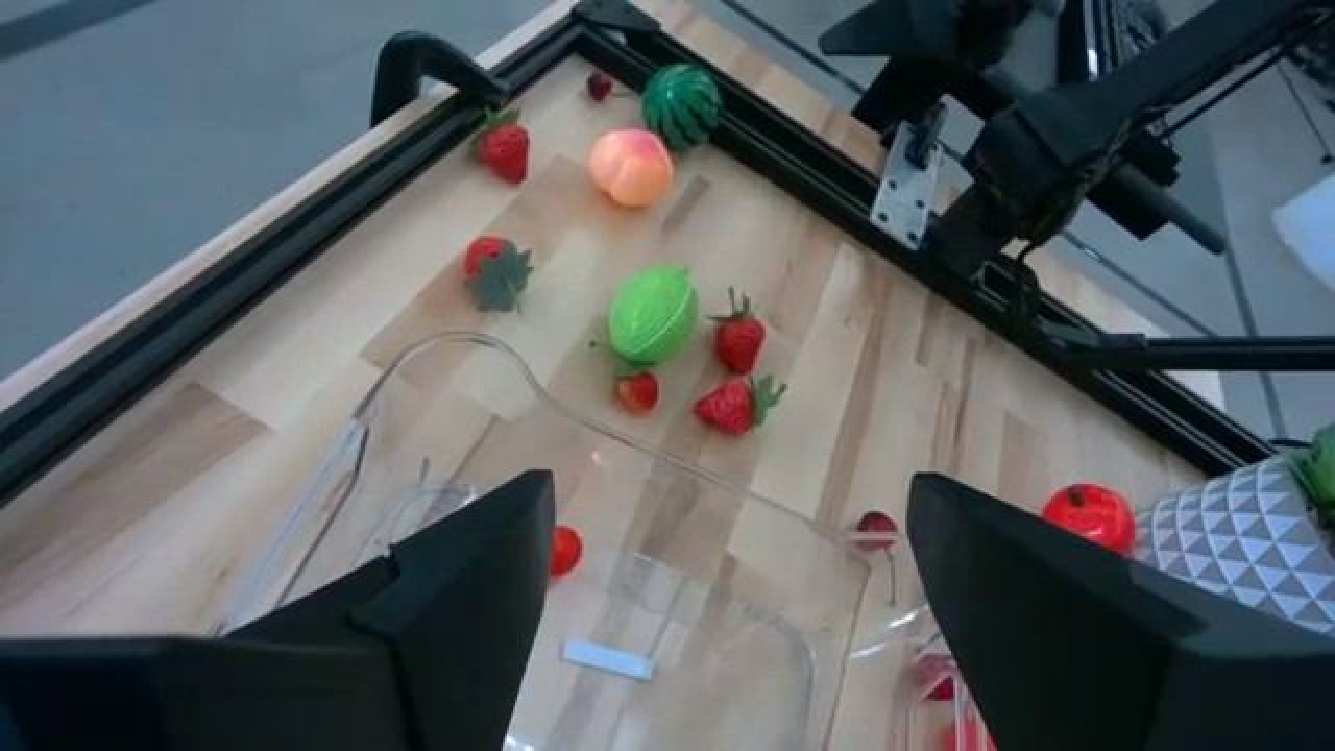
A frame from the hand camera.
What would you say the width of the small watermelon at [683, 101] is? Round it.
Around 6 cm
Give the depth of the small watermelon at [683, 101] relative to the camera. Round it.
Around 50 cm
